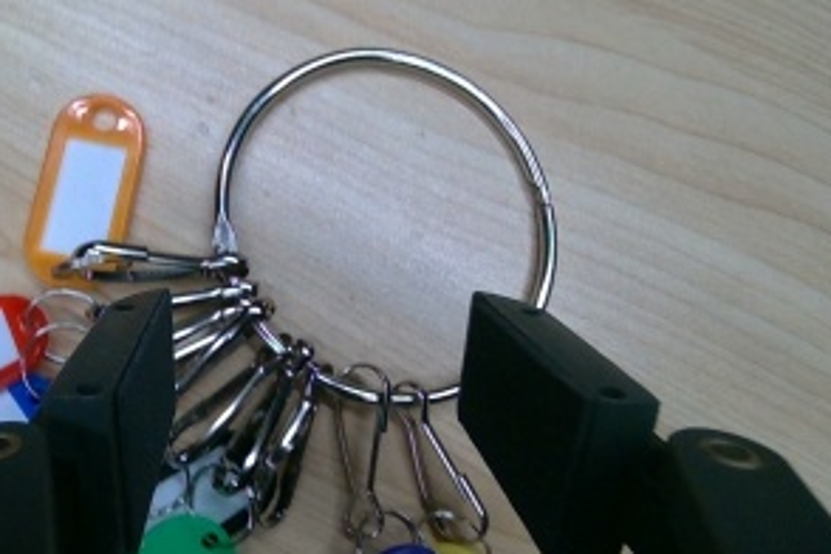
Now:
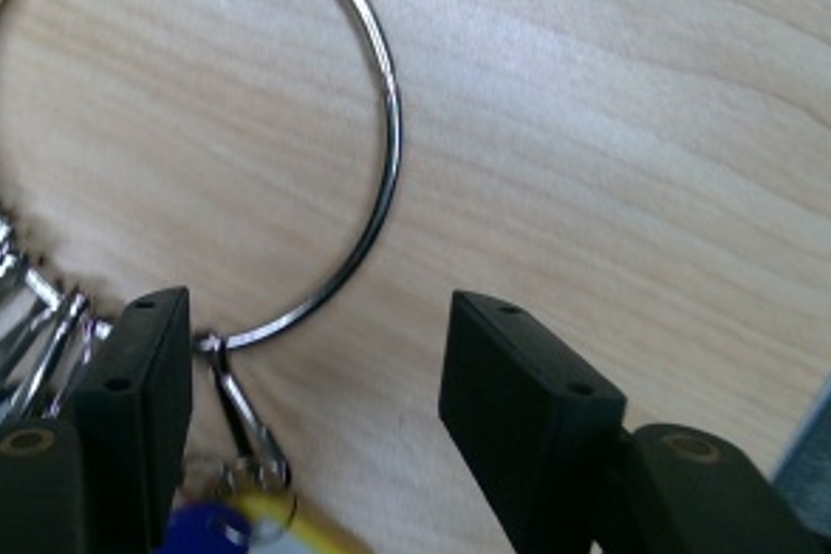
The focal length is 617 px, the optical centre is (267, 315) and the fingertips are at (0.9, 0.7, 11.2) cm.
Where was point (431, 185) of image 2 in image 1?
[576, 278]
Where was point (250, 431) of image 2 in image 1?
[445, 478]
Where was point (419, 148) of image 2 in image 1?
[566, 248]
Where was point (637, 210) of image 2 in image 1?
[734, 307]
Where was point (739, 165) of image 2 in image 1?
[806, 278]
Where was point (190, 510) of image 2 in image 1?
[403, 551]
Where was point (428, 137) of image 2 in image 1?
[572, 240]
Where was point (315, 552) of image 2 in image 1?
out of view
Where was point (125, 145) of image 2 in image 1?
[339, 232]
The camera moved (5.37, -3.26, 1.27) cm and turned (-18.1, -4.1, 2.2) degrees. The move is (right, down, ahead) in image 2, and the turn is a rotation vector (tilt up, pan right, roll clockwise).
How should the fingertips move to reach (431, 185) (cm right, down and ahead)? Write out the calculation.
In image 1: (576, 278)
Lens distortion: small
Corrected for the turn = (576, 278) rotated by (18.1, 4.1, -2.2) degrees = (655, 51)
Shift in x = 655 - 431 = 224 px
Pixels from centre = 655 - 267 = 388 px
Depth = (focal length · move right - pixels from centre · move ahead) / shift = (617 · 5.37 - 388 · 1.27) / 224 = (3313.29 - 492.76) / 224 = 2820.53 / 224 = 12.6 cm
Right of the camera = (x - centre x) · depth / focal length = (431 - 267) · 12.6 / 617 = 3.3 cm
Down from the camera = (y - centre y) · depth / focal length = (185 - 315) · 12.6 / 617 = -2.7 cm
From the fingertips = (right, down, depth) - fingertips = (3.3, -2.7, 12.6) - (0.9, 0.7, 11.2) = (2.4, -3.4, 1.4) cm
Would closing now pinch that exact spot? no
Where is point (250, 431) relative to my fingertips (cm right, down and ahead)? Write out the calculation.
In image 1: (445, 478)
Lens distortion: small
Corrected for the turn = (445, 478) rotated by (18.1, 4.1, -2.2) degrees = (490, 273)
Shift in x = 490 - 250 = 240 px
Pixels from centre = 490 - 267 = 223 px
Depth = (focal length · move right - pixels from centre · move ahead) / shift = (617 · 5.37 - 223 · 1.27) / 240 = (3313.29 - 283.21) / 240 = 3030.08 / 240 = 12.6 cm
Right of the camera = (x - centre x) · depth / focal length = (250 - 267) · 12.6 / 617 = -0.3 cm
Down from the camera = (y - centre y) · depth / focal length = (431 - 315) · 12.6 / 617 = 2.4 cm
From the fingertips = (right, down, depth) - fingertips = (-0.3, 2.4, 12.6) - (0.9, 0.7, 11.2) = (-1.2, 1.7, 1.4) cm
Would closing now pinch that exact spot? no
